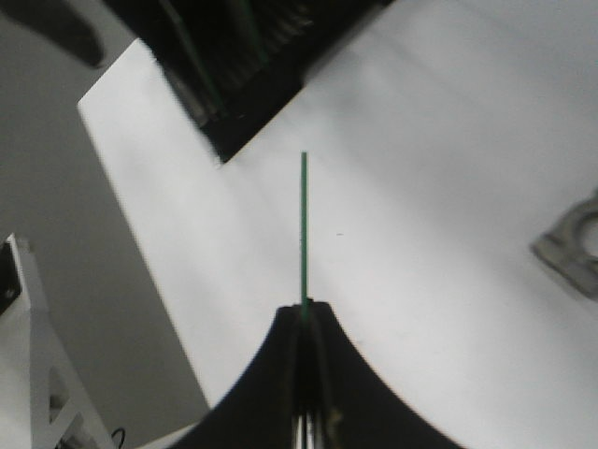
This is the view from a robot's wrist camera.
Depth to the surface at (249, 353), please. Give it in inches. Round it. 12
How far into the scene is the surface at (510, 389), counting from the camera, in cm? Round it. 23
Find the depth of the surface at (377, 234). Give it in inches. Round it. 12
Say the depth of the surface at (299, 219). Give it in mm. 336
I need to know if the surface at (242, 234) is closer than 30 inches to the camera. yes
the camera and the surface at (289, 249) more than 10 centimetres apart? yes
